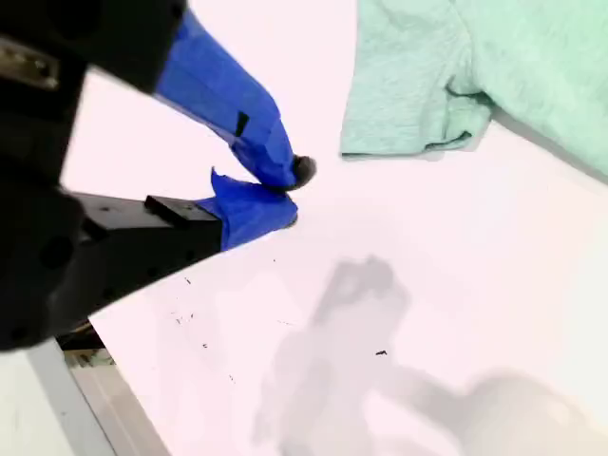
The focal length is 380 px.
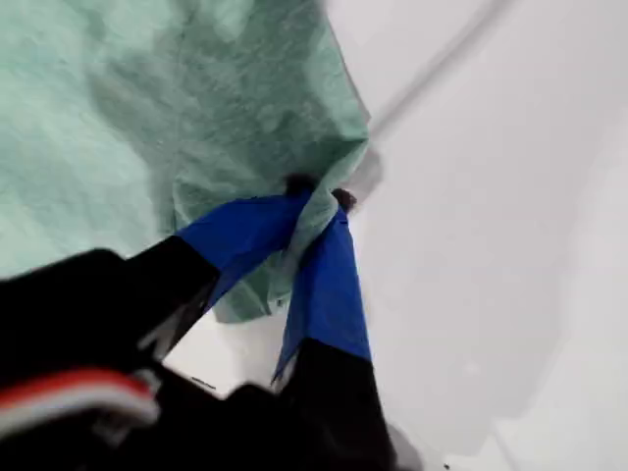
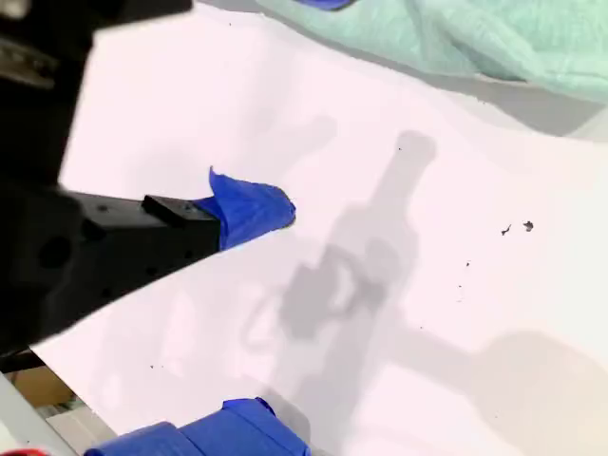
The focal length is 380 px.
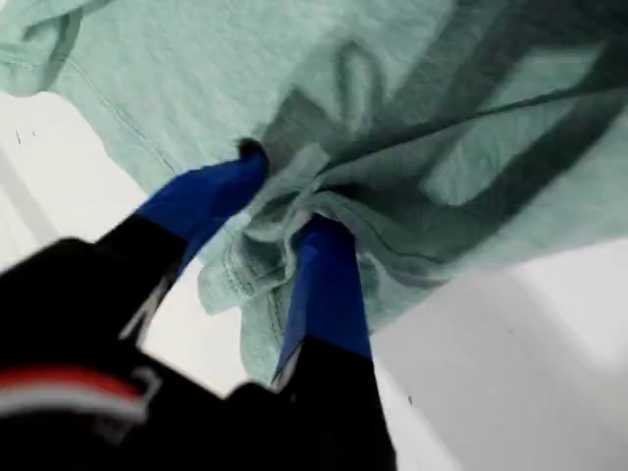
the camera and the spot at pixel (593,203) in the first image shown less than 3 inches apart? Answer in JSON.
{"result": false}
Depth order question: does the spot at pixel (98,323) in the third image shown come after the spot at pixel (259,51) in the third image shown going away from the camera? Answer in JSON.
{"result": true}
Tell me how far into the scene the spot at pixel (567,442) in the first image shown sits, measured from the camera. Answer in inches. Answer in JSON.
{"result_in": 4.9}
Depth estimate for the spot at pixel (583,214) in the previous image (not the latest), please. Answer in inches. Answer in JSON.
{"result_in": 5.3}
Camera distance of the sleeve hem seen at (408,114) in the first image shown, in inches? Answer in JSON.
{"result_in": 6.0}
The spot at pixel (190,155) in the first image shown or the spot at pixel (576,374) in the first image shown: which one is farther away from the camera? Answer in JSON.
{"result": "spot at pixel (190,155) in the first image shown"}
